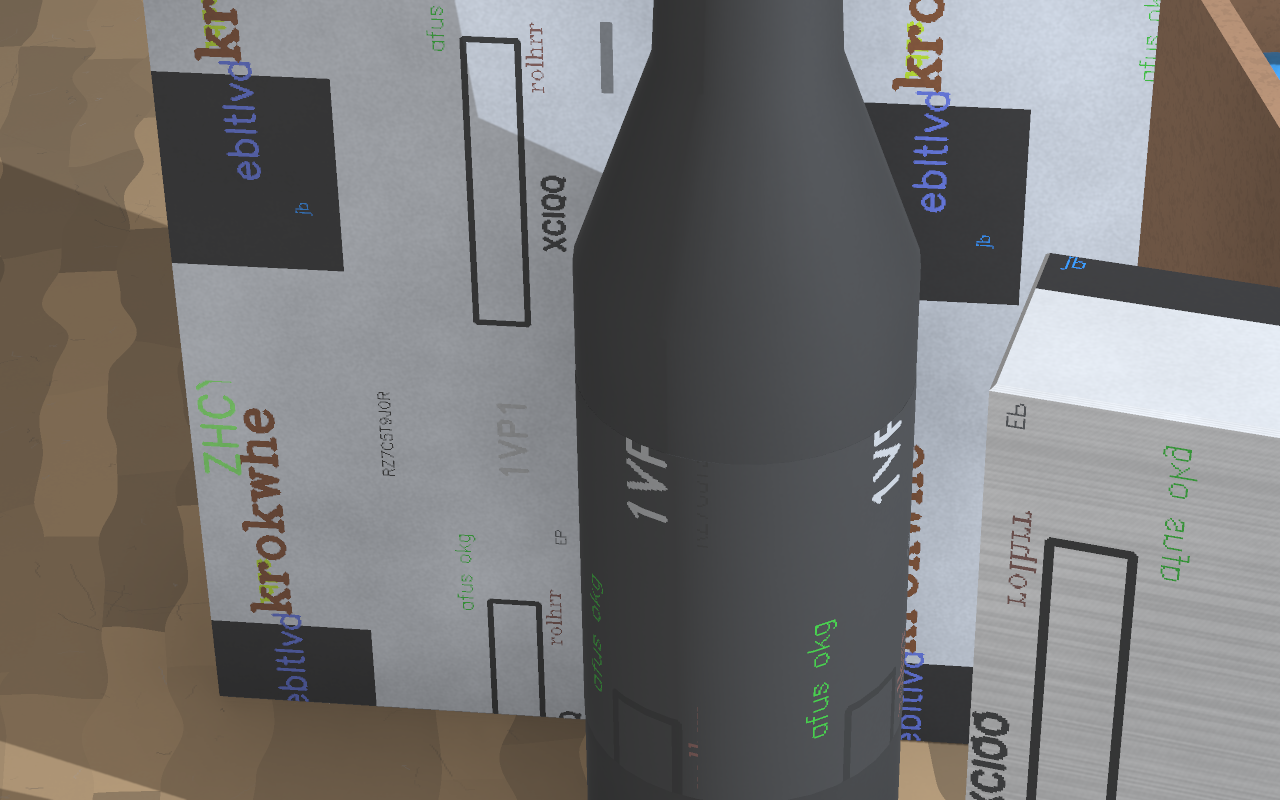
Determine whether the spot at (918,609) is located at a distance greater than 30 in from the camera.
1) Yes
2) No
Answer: 2)
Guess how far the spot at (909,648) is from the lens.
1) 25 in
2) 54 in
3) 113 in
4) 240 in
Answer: 1)
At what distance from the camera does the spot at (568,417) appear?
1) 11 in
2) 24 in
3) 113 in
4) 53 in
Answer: 2)
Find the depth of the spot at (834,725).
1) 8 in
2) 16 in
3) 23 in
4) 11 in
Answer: 3)
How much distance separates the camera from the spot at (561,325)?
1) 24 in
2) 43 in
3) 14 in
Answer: 1)
